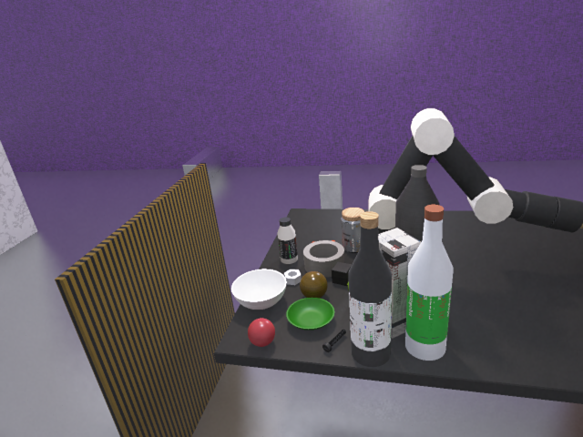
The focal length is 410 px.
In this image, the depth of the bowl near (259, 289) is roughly 40.3 in.
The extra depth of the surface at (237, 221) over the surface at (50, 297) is 24.8 in.
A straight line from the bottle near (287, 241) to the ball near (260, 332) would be 12.8 in long.
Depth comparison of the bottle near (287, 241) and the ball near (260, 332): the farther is the bottle.
